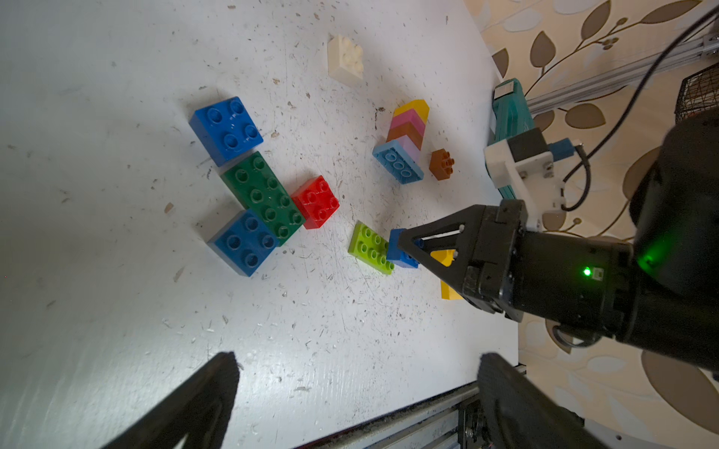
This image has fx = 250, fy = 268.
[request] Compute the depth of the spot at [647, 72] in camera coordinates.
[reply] 24.8 in.
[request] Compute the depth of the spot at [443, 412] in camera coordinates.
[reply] 14.2 in.
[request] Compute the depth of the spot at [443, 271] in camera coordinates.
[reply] 7.7 in.
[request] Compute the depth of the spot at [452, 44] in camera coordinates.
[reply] 18.7 in.
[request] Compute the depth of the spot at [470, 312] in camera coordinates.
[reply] 17.4 in.
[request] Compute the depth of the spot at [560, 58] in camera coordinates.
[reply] 25.7 in.
